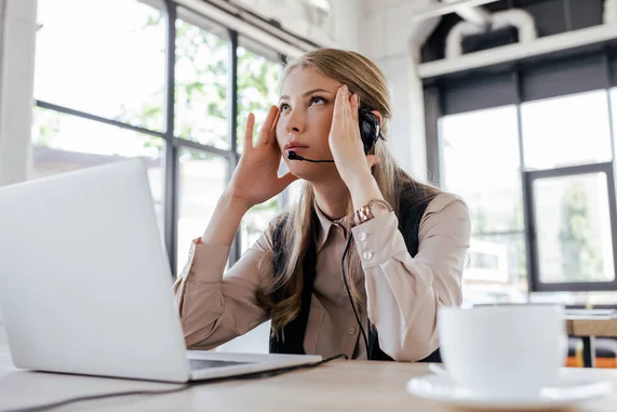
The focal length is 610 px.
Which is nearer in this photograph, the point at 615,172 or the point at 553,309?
the point at 553,309

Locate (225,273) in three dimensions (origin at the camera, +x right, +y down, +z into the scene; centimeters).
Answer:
(-21, 17, 155)

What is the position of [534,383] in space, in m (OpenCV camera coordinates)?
(0.18, 0.14, 0.49)

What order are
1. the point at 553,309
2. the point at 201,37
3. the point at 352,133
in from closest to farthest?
the point at 553,309, the point at 352,133, the point at 201,37

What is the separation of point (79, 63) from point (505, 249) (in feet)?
12.9

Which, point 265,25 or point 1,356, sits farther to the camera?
point 265,25

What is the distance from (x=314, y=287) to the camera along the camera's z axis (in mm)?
1548

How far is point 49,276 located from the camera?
771 mm

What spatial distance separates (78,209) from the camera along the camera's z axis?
70 cm

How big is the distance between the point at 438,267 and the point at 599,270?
14.6ft

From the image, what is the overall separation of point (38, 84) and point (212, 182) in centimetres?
159

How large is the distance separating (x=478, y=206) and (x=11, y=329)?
526cm

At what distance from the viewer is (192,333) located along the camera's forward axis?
142cm

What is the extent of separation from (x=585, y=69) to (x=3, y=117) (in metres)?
4.64

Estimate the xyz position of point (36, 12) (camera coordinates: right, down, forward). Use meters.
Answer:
(-1.49, -1.06, 3.33)

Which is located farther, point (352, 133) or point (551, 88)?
point (551, 88)

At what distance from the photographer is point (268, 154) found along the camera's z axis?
1656 millimetres

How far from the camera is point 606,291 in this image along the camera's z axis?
505 cm

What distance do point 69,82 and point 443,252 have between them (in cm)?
307

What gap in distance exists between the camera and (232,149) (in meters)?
4.89

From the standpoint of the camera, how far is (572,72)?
17.7ft

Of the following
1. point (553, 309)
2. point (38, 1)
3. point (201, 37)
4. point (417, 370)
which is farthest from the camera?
point (201, 37)

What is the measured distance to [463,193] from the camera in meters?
5.84
